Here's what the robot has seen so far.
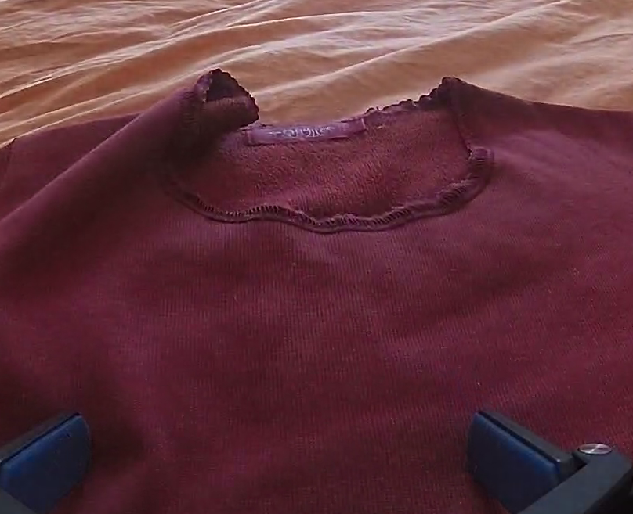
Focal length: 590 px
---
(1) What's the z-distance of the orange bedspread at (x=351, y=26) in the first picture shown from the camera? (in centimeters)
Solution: 41.2
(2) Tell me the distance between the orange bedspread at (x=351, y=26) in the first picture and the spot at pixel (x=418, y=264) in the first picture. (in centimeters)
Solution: 27.6
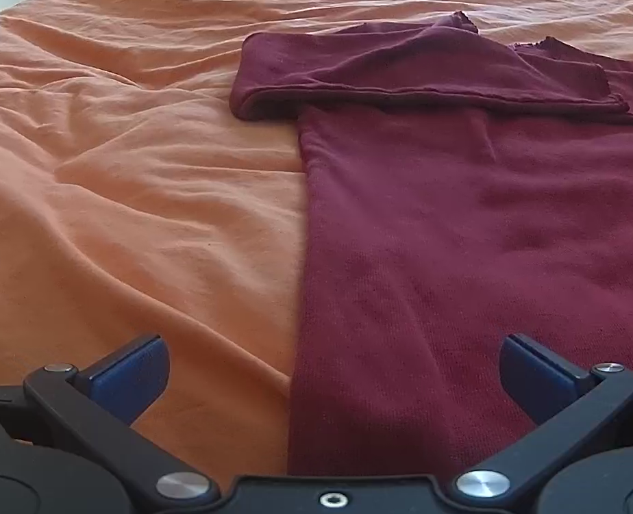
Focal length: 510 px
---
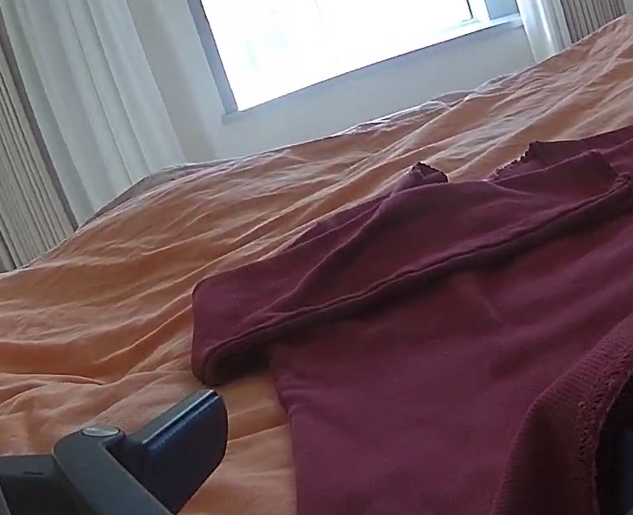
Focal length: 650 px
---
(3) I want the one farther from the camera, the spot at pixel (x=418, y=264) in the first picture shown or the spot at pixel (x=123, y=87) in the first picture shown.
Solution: spot at pixel (x=123, y=87) in the first picture shown
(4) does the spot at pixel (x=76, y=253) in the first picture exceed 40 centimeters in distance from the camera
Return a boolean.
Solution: False
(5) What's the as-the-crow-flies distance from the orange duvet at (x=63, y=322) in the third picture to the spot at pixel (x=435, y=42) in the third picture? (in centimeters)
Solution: 252.9
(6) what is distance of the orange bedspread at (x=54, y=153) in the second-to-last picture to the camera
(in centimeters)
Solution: 33.6
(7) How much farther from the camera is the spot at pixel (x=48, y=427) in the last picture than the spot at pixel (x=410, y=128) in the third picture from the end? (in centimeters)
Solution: 13.7
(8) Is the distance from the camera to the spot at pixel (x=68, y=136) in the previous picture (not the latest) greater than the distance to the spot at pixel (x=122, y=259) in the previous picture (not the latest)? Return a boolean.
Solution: True
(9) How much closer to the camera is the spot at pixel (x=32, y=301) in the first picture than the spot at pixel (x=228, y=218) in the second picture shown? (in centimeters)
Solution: 7.0
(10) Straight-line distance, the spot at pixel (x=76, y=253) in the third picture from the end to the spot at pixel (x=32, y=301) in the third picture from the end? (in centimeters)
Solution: 2.6
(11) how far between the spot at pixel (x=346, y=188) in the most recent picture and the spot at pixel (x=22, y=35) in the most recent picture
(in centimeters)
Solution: 250.8
